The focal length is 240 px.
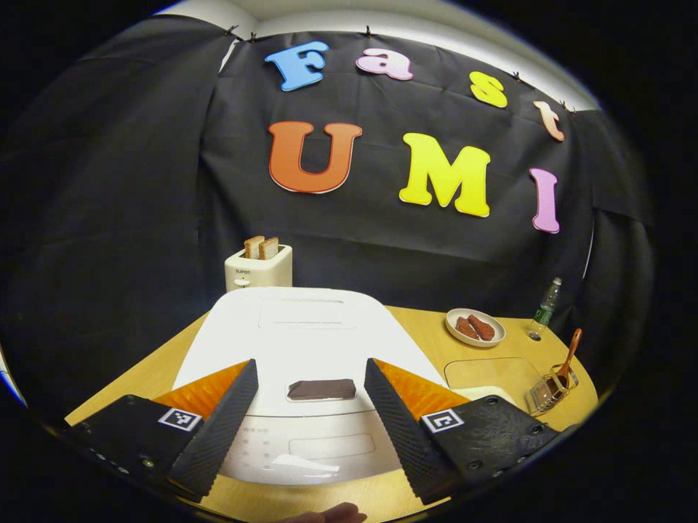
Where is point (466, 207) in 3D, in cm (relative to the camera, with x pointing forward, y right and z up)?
(69.9, 40.4, 20.7)

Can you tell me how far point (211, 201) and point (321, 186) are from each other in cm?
39.1

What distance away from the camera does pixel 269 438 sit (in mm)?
92

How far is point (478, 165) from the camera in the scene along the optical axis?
2.134ft

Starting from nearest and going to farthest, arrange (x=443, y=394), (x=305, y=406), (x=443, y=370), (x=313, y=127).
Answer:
(x=443, y=394)
(x=305, y=406)
(x=443, y=370)
(x=313, y=127)

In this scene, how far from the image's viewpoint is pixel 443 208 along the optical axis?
2.318 feet

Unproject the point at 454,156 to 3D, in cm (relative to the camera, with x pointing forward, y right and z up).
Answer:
(65.0, 36.4, 39.7)

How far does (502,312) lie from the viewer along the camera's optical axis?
30.89 inches

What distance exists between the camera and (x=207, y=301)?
769 mm

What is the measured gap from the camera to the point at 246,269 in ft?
1.463

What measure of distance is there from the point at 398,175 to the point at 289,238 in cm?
42.4

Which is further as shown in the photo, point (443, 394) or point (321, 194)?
point (321, 194)

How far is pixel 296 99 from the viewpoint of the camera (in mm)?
607

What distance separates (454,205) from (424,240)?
175 mm

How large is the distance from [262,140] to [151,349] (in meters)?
0.930

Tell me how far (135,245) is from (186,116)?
1.706 ft

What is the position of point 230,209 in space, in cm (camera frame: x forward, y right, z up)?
(68.8, -39.1, 20.2)

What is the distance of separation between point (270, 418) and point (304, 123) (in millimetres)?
831

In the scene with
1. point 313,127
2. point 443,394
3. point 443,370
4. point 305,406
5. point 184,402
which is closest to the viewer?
point 184,402

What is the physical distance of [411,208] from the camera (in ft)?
2.340

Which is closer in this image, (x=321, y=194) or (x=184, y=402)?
(x=184, y=402)

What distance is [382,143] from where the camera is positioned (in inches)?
25.78

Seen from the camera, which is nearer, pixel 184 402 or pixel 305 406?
pixel 184 402
